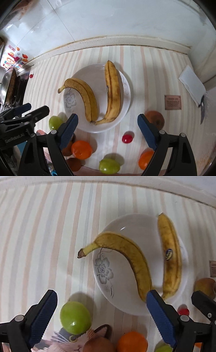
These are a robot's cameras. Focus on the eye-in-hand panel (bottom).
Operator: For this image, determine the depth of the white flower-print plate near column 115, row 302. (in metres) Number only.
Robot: 0.223
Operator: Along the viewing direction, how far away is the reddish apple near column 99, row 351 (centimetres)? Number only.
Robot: 18.1
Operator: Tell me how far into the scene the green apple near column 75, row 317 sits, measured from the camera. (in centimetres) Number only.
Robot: 19.6
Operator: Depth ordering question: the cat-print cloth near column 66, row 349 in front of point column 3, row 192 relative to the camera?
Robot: yes
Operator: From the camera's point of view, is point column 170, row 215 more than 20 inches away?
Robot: no
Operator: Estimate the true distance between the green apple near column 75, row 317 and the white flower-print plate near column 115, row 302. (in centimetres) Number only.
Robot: 7.3
